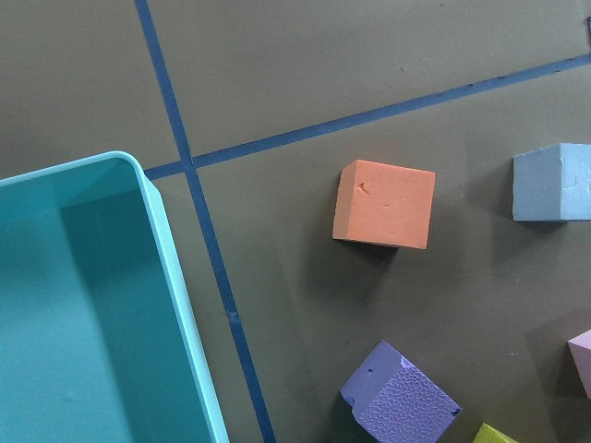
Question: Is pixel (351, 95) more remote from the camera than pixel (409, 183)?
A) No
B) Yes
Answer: B

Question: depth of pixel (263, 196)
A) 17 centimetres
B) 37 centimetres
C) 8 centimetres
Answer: B

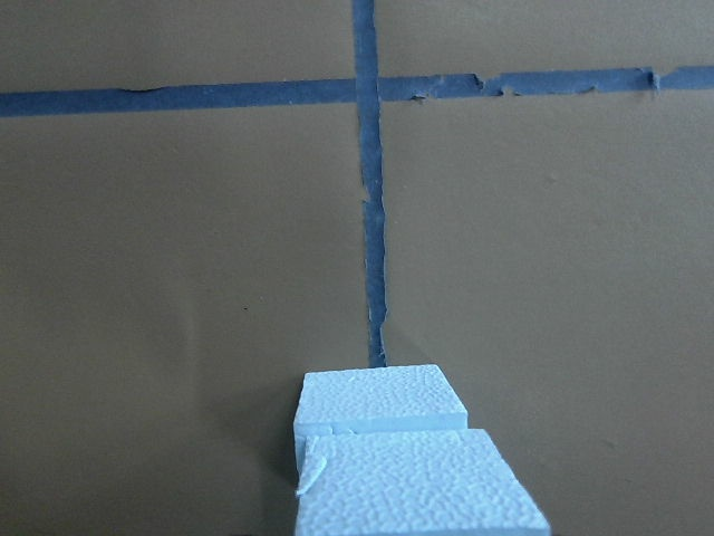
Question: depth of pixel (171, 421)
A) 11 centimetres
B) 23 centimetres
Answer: B

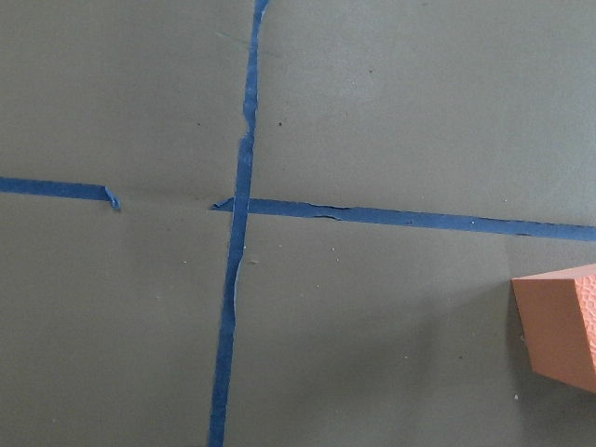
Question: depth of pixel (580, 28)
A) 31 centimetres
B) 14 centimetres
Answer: A

